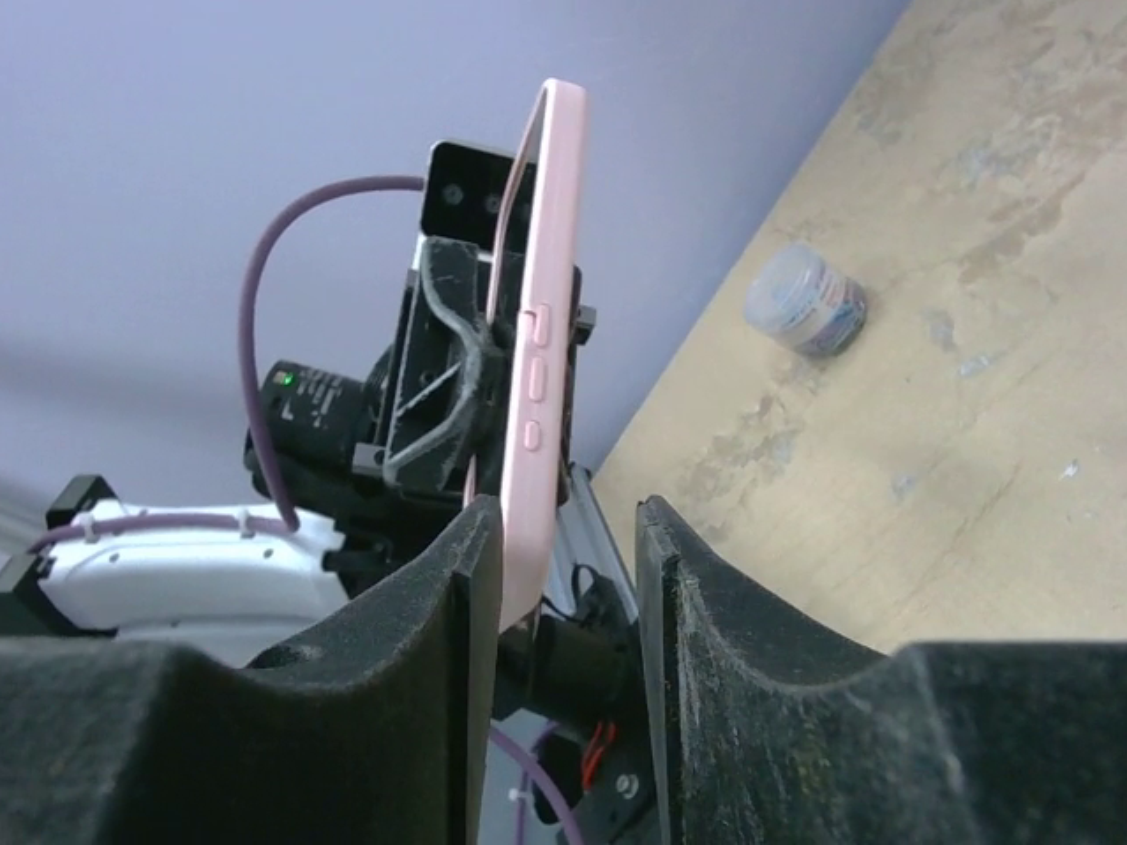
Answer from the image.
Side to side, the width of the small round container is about 7 cm.
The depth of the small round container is 46 cm.
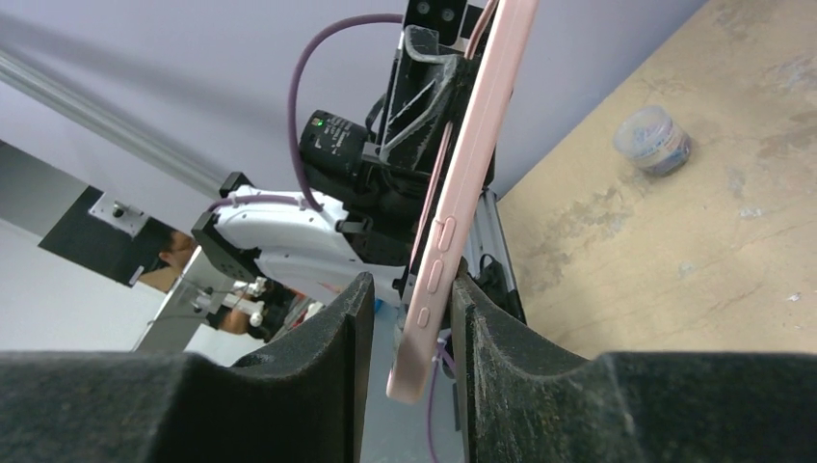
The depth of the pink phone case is 13 cm.
